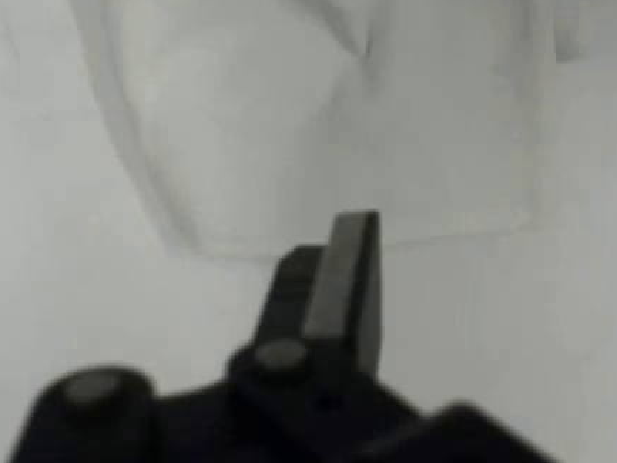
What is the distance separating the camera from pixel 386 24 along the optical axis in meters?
0.391

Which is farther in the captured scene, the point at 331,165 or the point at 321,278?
the point at 331,165

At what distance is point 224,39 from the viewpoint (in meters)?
0.393

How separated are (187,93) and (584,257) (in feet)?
0.568

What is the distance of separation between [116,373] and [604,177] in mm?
330

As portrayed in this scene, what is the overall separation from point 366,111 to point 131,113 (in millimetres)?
89

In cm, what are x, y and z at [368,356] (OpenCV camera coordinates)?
(0.8, 1.6, 13.4)

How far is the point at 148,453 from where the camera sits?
0.106 metres

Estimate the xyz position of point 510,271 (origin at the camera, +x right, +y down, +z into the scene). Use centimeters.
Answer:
(8.4, 1.7, 43.0)

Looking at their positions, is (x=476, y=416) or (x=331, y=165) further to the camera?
(x=331, y=165)

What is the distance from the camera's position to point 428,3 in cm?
38.8

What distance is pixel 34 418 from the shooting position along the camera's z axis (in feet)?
0.369

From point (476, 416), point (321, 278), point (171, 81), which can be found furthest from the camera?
point (171, 81)

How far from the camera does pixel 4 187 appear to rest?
1.386 ft

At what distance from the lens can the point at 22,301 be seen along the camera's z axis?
44.2 centimetres

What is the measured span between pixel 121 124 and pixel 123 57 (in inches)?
1.06

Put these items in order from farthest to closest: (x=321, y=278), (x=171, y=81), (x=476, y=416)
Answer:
(x=171, y=81) > (x=321, y=278) > (x=476, y=416)

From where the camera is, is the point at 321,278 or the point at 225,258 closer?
the point at 321,278

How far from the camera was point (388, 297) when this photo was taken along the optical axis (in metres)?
0.436

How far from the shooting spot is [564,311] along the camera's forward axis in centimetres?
43.5

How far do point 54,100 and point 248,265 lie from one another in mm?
98

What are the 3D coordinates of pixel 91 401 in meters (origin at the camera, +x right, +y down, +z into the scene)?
(-0.021, 0.016, 0.110)

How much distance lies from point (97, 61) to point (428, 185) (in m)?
0.134
